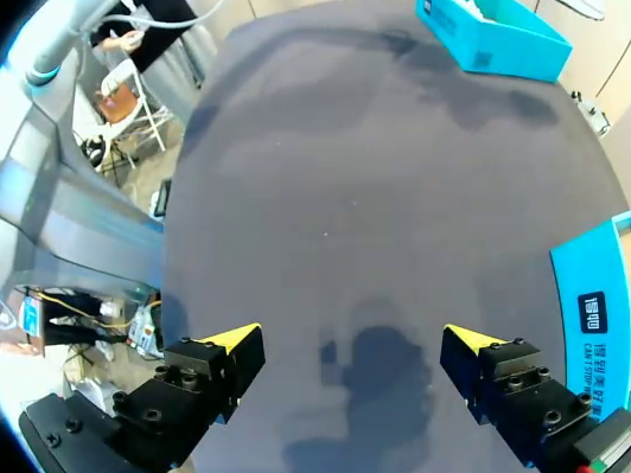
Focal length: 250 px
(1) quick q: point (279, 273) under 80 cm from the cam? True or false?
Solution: True.
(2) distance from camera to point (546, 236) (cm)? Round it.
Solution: 26 cm.
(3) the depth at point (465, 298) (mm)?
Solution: 270 mm.
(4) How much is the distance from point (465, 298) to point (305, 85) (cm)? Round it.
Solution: 48 cm.
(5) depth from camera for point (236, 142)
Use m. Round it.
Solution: 0.44 m.
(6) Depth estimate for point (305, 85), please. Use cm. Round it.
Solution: 45 cm.
